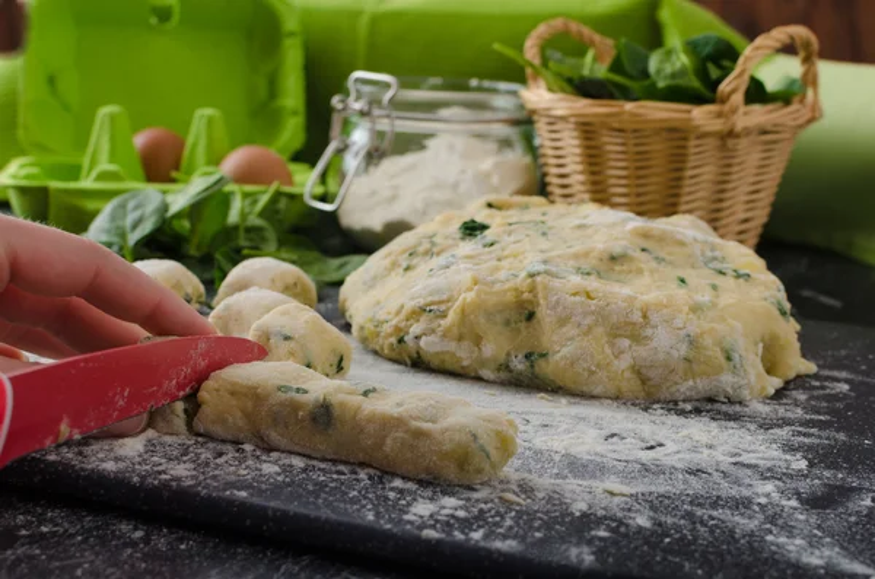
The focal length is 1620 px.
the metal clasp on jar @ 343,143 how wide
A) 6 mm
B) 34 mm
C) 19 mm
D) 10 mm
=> B
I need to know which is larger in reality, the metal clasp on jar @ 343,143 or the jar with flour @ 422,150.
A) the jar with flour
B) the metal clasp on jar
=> A
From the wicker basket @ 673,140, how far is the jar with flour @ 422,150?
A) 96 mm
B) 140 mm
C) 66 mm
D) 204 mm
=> B
